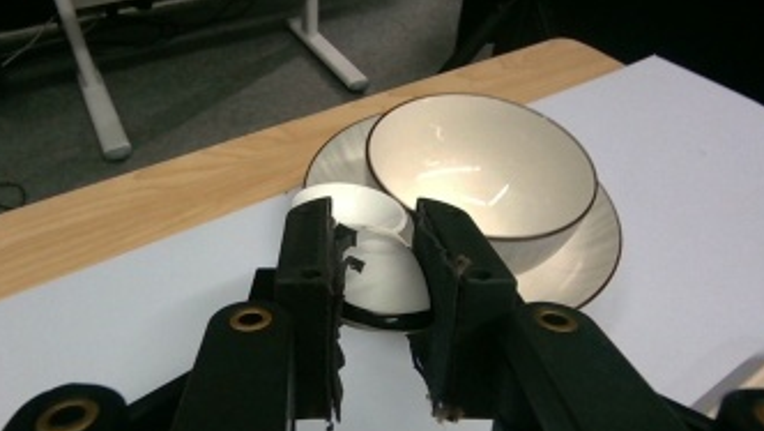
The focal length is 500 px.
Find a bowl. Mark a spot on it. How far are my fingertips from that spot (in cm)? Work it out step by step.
Where the fingertips would meet: at (369, 259), depth ≈ 11.4 cm
Bowl: at (470, 150), depth ≈ 29.7 cm
Ahead = object depth - fingertip depth = 29.7 - 11.4 = 18.3 cm
Right of the fingertips ≈ 7.6 cm
Down from the fingertips ≈ -5.2 cm
Distance = sqrt(ahead^2 + right^2 + down^2) = sqrt(18.3^2 + 7.6^2 + (-5.2)^2) = 20.5 cm
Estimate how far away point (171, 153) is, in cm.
135.3
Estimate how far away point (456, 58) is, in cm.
142.1
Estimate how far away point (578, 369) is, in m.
0.06
